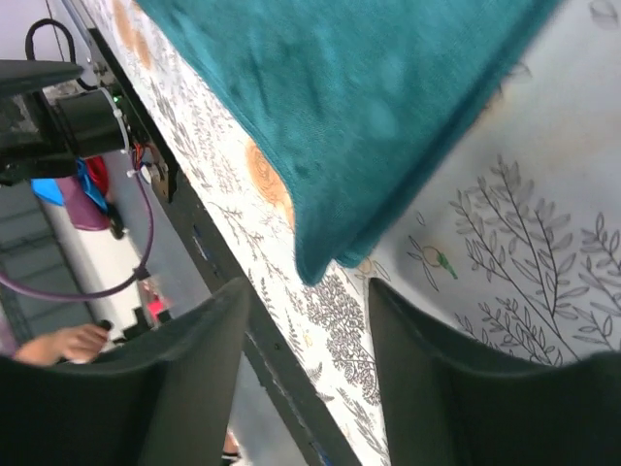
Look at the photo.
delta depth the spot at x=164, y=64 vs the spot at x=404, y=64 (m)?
about 0.163 meters

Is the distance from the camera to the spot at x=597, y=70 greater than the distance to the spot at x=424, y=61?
no

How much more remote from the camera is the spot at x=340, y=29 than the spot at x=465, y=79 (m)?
about 0.030 meters

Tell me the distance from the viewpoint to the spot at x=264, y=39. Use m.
about 0.162 meters

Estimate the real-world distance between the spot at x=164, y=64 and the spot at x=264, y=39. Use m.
about 0.146 meters

